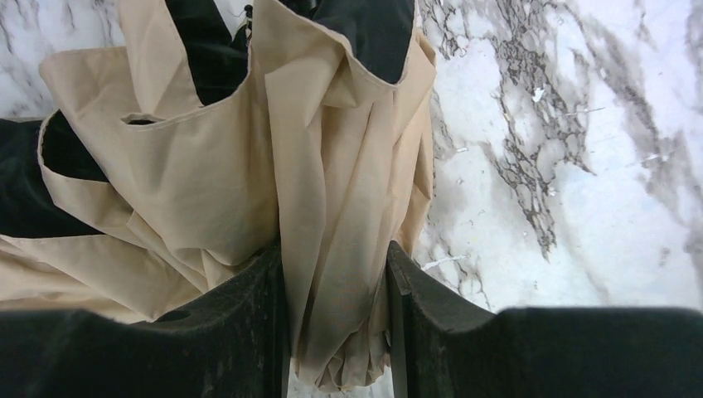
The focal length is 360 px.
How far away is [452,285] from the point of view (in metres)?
0.189

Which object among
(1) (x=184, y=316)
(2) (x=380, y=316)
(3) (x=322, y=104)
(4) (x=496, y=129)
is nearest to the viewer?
(1) (x=184, y=316)

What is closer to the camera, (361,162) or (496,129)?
(361,162)

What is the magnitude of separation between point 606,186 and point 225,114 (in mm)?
217

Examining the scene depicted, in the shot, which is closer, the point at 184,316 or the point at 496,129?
the point at 184,316

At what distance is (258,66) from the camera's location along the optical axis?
9.2cm

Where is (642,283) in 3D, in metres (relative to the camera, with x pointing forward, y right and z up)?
(0.214, 0.174, -0.049)

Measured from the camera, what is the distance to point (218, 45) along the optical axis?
0.139 meters

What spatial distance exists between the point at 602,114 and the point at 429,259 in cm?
13.7

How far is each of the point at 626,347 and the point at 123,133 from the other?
0.113 meters

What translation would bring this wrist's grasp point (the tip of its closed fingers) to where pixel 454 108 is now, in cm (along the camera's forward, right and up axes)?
(4.2, 5.9, 6.8)

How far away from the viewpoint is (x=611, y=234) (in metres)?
0.210

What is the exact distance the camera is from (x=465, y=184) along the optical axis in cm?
19.1

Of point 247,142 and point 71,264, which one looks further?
point 71,264

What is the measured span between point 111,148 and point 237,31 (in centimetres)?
8.1

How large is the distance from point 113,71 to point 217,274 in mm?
76

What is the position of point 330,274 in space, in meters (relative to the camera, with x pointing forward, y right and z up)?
(0.109, -0.007, -0.022)

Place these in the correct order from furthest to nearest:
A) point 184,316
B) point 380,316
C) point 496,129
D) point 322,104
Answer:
point 496,129 > point 380,316 > point 322,104 > point 184,316

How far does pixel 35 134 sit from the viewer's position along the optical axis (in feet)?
0.372

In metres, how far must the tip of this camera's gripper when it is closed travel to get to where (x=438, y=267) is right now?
0.065

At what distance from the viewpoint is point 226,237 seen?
0.109m

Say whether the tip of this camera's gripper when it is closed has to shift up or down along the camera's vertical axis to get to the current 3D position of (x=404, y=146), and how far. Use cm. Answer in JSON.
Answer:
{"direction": "up", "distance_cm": 3.7}

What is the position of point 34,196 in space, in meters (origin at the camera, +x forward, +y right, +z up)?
(0.113, -0.102, 0.001)

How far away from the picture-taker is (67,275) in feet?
0.448

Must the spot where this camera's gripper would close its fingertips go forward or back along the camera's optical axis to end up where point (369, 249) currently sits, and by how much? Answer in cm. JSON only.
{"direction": "back", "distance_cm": 4.0}

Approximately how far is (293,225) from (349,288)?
0.027 meters

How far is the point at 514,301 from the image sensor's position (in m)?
0.196
